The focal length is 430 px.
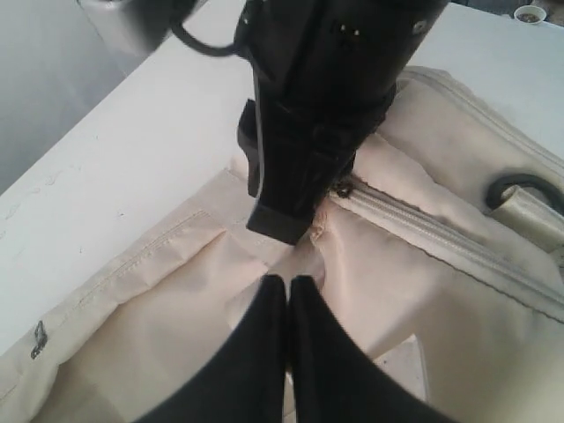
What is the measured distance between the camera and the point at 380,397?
65mm

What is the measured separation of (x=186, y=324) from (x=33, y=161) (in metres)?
0.36

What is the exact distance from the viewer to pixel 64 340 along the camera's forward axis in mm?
352

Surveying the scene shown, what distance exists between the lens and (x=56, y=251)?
45.1 cm

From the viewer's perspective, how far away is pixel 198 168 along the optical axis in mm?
483

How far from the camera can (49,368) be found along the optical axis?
0.34m

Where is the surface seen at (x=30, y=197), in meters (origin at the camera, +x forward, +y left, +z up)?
(0.499, 0.285, -0.006)

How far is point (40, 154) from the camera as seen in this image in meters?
0.58

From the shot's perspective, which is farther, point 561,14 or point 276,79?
point 561,14

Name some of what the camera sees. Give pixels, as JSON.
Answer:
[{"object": "top zip", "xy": [441, 239]}]

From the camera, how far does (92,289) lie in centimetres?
37.7

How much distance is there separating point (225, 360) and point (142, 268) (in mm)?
330

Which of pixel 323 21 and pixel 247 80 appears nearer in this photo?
pixel 323 21

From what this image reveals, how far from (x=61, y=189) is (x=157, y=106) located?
0.497ft

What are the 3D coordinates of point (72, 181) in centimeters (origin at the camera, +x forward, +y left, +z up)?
(50.4, 24.0, 1.3)

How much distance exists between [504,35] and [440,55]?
0.08 m

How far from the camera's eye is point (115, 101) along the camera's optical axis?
570 mm

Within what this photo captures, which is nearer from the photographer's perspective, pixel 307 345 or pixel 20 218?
pixel 307 345
